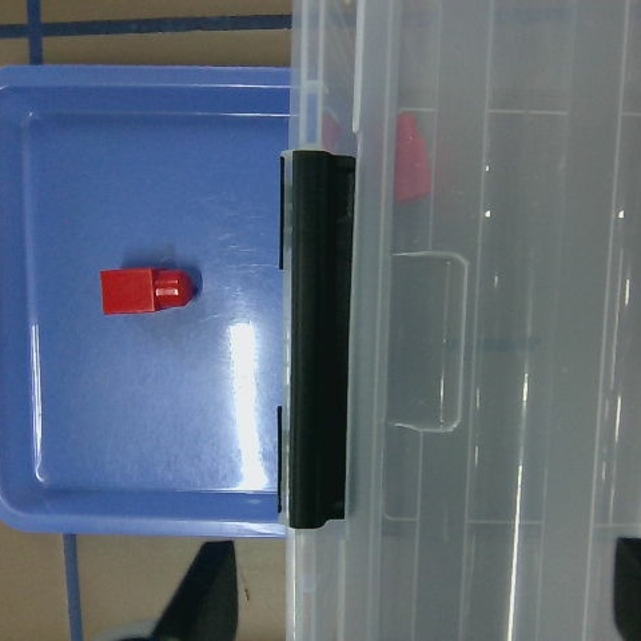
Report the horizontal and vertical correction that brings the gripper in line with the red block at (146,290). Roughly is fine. left 7 in / up 2 in
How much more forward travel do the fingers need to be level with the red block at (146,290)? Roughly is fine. 11 in
